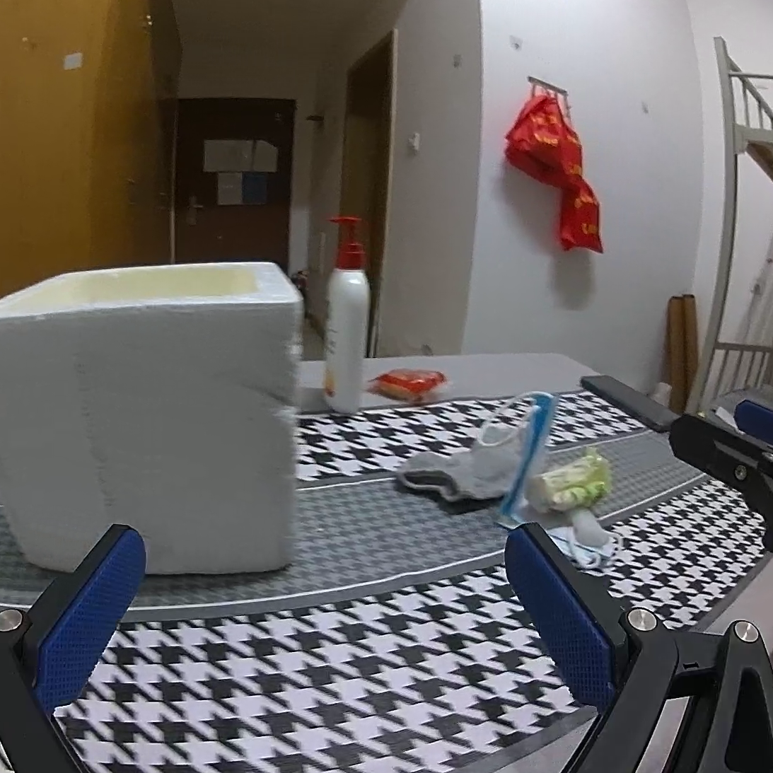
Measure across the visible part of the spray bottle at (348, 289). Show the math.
Actual span ≈ 20.1 cm
Edge pixels: (343, 412), (352, 217)
Span in the image = sqrt((352 - 343)^2 + (412 - 217)^2) = 195 px
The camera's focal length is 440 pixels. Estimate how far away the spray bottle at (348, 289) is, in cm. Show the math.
Distance from the camera = focal length * actual span / span in the image = 440 * 20.1 / 195 = 45.4 cm
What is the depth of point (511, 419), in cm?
46.4
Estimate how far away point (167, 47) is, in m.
2.118
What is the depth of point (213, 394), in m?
0.197
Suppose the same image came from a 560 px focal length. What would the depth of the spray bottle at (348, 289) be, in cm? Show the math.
Distance from the camera = focal length * actual span / span in the image = 560 * 20.1 / 195 = 57.7 cm
